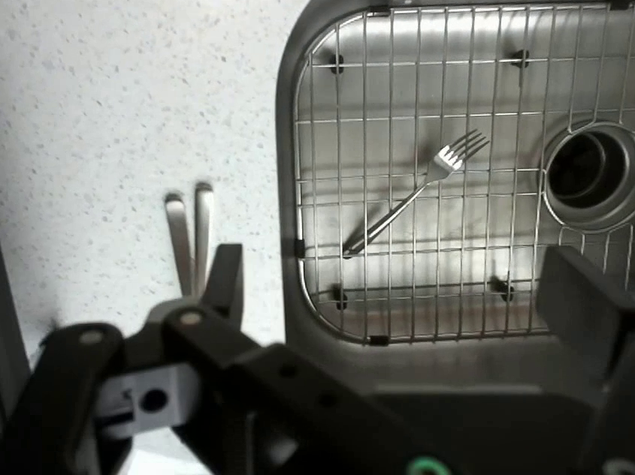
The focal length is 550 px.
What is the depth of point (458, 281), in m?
0.630
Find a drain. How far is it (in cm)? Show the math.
Position in the image: (598, 175)
Edges: (599, 122), (599, 231)
Size in the image = 231 − 122 = 109 px
Real size ≈ 12.4 cm
Depth = focal length × real size ÷ size in the image = 550 × 12.4 ÷ 109 = 62.6 cm
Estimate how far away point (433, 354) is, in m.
0.625
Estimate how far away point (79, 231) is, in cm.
35.5
